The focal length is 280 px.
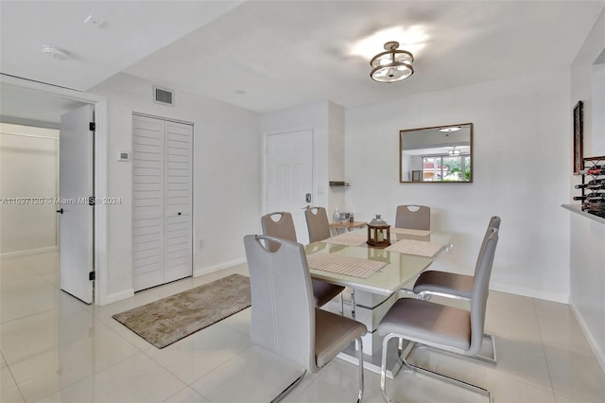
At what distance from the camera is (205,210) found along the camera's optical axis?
390 centimetres

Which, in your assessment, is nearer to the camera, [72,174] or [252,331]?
[252,331]

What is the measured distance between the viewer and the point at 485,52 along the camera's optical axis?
2.53 meters

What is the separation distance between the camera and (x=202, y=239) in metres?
3.87

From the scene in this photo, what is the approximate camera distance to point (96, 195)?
2.91 meters

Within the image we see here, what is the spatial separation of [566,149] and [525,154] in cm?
34

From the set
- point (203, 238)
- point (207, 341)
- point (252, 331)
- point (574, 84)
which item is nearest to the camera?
point (252, 331)

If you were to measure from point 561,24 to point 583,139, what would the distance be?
0.97m

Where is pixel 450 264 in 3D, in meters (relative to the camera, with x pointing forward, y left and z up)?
(3.51, -1.83, -0.78)

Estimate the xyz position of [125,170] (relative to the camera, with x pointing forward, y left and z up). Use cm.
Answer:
(305, 190, 33)

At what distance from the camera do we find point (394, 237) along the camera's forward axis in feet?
8.02

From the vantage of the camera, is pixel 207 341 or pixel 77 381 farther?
pixel 207 341

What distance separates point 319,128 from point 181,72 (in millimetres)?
1879

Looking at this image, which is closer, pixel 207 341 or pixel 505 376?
pixel 505 376

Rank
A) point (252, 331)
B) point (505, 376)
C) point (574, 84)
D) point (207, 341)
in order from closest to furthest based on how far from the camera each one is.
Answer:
point (252, 331), point (505, 376), point (207, 341), point (574, 84)

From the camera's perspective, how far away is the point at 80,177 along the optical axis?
3012 mm

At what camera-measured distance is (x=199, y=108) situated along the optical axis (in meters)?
3.77

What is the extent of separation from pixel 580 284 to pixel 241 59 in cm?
364

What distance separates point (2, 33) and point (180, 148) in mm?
1917

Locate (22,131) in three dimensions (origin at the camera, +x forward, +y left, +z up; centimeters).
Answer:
(469, 463, 115)

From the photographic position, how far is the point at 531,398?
1.60 m

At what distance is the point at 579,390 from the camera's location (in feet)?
5.45

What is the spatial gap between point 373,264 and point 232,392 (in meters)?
1.12
